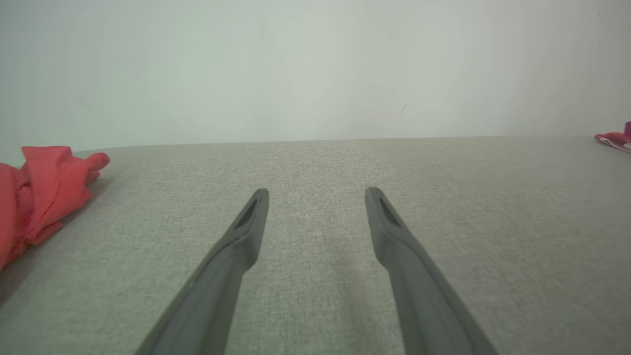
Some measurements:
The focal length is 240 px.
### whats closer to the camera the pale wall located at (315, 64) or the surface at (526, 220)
surface at (526, 220)

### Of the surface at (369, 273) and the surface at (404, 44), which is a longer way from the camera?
surface at (404, 44)

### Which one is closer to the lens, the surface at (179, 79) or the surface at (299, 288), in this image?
surface at (299, 288)

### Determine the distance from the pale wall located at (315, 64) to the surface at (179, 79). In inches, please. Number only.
9.3

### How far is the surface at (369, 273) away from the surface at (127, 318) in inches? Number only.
4.9

